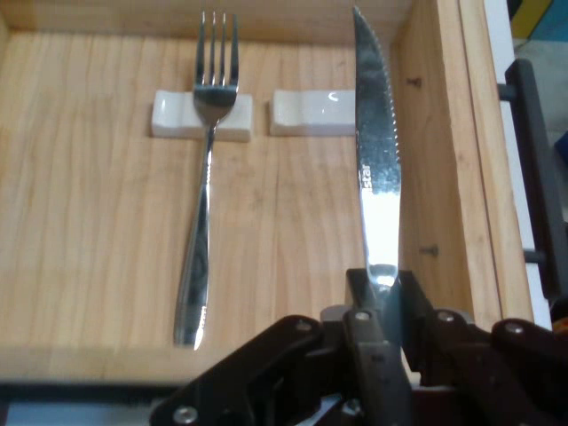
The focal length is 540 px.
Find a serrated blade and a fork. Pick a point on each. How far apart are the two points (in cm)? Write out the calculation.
Serrated blade: at (375, 137), depth ~ 18.9 cm
Fork: at (214, 97), depth ~ 39.0 cm
Gap across the image ~ 10.1 cm
Depth gap = 39.0 - 18.9 = 20.1 cm
Distance = sqrt(gap across the image**2 + depth gap**2) = sqrt(10.1**2 + 20.1**2) = 22.5 cm
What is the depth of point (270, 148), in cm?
40.8
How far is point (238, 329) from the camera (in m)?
0.355
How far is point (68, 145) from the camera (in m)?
0.401
